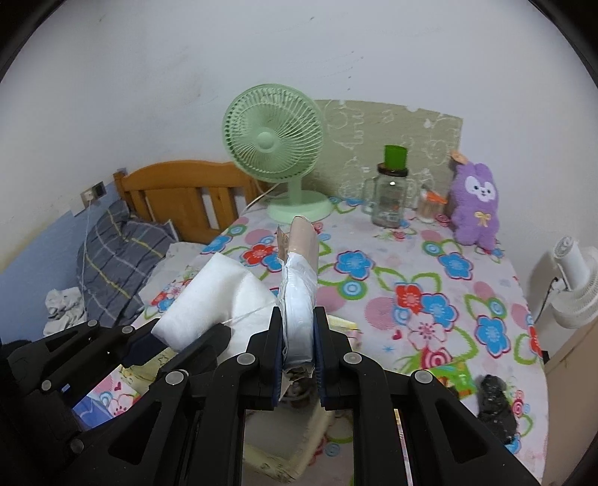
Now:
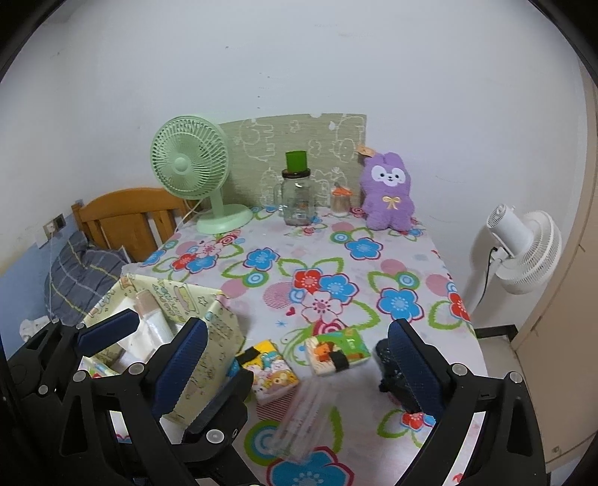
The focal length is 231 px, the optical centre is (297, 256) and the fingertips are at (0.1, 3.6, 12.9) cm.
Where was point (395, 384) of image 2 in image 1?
[493, 420]
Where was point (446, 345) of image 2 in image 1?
[526, 382]
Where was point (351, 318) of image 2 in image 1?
[455, 347]
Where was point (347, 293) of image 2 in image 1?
[449, 318]
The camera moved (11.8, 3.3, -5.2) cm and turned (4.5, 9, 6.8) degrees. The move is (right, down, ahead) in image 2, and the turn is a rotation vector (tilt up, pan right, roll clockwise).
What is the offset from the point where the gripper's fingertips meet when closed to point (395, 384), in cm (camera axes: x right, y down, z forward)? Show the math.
Match in image 1: (493, 420)
Lens distortion: too large to triangulate
Depth by eye ≈ 21.2 cm
Right of the camera ≈ 10.9 cm
Down from the camera ≈ 14.4 cm
From the fingertips = (right, down, depth) - fingertips = (10.9, 14.4, 21.2) - (0.1, 3.6, 12.9) = (10.8, 10.8, 8.3) cm
Between the fingers? no
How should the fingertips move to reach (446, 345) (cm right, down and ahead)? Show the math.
Match in image 1: (526, 382)
Lens distortion: too large to triangulate
Depth by eye ≈ 26.2 cm
Right of the camera ≈ 21.5 cm
Down from the camera ≈ 12.9 cm
From the fingertips = (right, down, depth) - fingertips = (21.5, 12.9, 26.2) - (0.1, 3.6, 12.9) = (21.4, 9.3, 13.3) cm
Between the fingers? no
